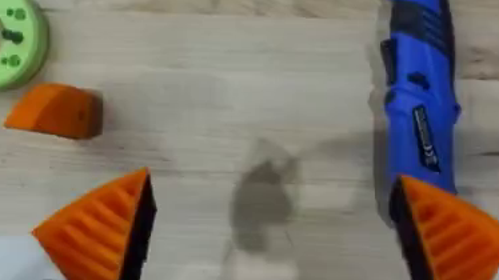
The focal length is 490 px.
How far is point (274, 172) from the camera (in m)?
0.399
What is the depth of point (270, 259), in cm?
39.8
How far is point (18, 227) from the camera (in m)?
0.412
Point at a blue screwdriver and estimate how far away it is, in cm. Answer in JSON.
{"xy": [422, 92], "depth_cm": 35.4}
